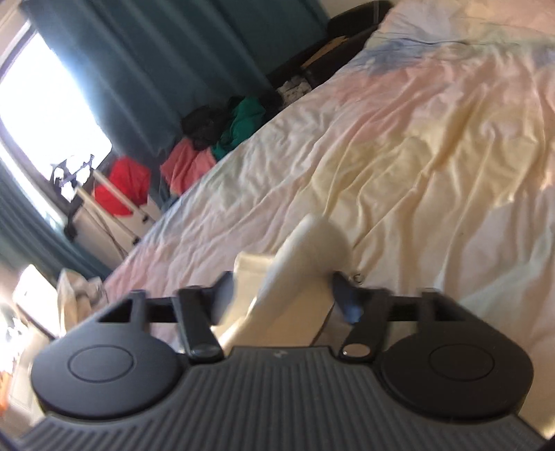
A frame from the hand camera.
z offset the point at (440, 167) from the point at (318, 229) (inches):
4.6
z offset the point at (413, 21) from the point at (412, 239) (inches):
10.8
z offset the point at (142, 226) from the point at (421, 313) (inches):
46.7
the point at (412, 265) z-depth (inches):
8.1
the point at (413, 21) to the point at (412, 265) dist (inches):
27.8
the point at (440, 167) to the point at (142, 226) straight line (inches):
54.3
